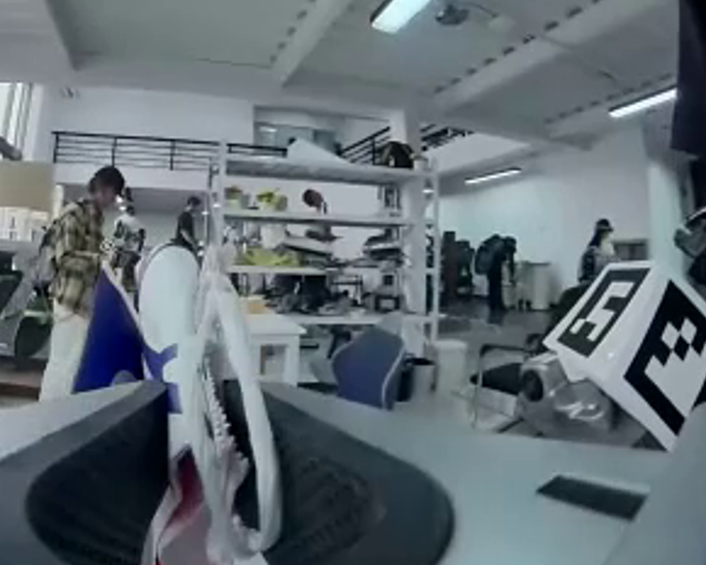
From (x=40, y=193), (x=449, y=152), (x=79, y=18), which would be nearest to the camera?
(x=79, y=18)

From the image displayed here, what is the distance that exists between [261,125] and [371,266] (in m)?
3.733

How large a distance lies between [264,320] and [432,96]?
3.379m

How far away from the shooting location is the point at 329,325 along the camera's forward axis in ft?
10.659

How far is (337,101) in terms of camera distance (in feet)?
11.393

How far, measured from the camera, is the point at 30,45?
1890 millimetres

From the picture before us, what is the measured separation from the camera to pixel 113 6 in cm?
174.1

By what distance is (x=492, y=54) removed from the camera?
325.1 cm

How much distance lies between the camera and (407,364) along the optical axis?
3279mm

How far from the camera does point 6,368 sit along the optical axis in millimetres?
1922

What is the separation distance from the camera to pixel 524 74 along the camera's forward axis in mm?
3243

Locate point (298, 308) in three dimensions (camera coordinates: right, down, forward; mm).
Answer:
(-434, 215, 3097)

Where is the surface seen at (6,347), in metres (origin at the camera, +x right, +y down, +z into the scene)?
(-2.600, 0.685, 2.084)

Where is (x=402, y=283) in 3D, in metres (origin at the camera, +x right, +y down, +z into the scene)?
(0.458, 0.014, 3.641)

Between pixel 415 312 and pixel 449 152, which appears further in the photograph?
pixel 449 152

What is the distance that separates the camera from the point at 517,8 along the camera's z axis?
2488 millimetres

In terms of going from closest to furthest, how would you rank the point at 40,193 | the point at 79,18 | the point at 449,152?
the point at 79,18
the point at 40,193
the point at 449,152

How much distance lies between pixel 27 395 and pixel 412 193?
370.3cm

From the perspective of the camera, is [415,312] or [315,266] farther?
[415,312]

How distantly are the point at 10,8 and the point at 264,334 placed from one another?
294.6 centimetres

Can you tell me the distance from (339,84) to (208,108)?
279.7 cm

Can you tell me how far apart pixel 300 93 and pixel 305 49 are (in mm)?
732
